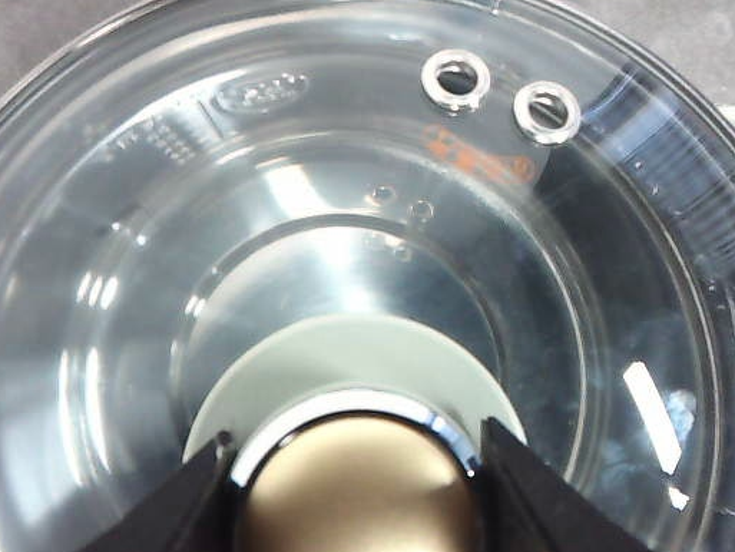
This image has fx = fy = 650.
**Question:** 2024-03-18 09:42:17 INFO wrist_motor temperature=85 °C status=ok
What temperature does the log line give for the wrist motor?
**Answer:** 85 °C

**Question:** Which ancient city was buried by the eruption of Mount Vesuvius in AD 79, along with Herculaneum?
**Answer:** Pompeii

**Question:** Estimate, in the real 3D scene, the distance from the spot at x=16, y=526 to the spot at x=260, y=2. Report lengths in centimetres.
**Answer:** 16.3 centimetres.

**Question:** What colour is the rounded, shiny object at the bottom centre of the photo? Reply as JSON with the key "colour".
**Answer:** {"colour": "gold"}

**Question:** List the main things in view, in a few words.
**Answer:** Clear round glass, two metal-rimmed holes, gold rounded object, dark gripper parts

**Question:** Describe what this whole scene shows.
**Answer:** A close view looks down on a large, round, see-through glass piece that resembles a pot lid, with shiny reflections across it. Two small metal-rimmed holes sit near its upper edge, and a rounded gold-coloured object with a silver rim is at the bottom, between dark shapes. A grey surface shows in the top corners.

